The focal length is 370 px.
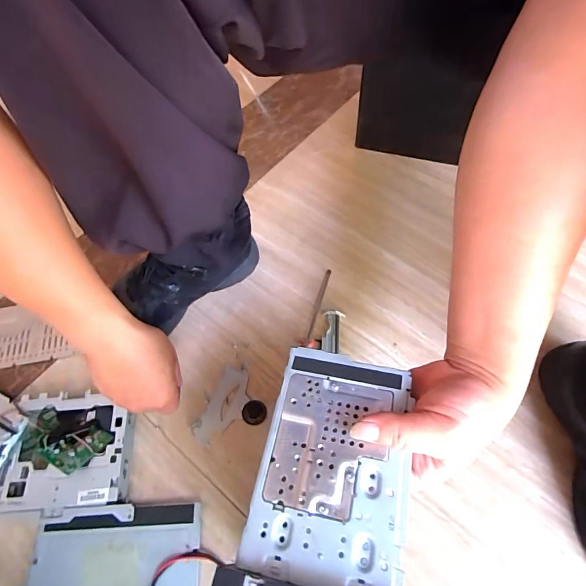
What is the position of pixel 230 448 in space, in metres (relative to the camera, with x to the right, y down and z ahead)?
(-0.074, 0.186, 0.434)

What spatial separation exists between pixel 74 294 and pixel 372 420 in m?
0.252

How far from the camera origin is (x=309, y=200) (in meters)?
0.619

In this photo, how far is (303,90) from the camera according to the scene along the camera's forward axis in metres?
0.749

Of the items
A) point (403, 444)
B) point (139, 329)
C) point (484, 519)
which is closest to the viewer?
point (403, 444)

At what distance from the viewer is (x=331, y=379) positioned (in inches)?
11.18

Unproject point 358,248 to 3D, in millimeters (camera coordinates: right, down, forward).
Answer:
(99, -65, 556)

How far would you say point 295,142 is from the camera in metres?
0.698

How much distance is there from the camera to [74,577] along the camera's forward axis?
37.7cm

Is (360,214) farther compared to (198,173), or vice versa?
(360,214)

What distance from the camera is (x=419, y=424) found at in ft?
0.778

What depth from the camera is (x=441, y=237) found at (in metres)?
0.554

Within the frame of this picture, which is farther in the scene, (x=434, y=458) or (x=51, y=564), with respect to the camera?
(x=51, y=564)

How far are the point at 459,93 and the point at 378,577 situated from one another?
0.652m

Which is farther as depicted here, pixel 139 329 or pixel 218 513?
pixel 218 513

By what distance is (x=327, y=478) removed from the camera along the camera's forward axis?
0.799ft

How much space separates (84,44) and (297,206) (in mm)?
439

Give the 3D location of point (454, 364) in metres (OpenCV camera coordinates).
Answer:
(0.124, 0.055, 0.279)

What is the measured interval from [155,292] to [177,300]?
0.094ft

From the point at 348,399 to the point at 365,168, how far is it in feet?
1.555

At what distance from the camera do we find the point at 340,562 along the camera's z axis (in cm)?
21.5

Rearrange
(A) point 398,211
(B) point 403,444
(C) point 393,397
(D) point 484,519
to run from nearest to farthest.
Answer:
(B) point 403,444 < (C) point 393,397 < (D) point 484,519 < (A) point 398,211

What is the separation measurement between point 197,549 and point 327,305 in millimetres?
324
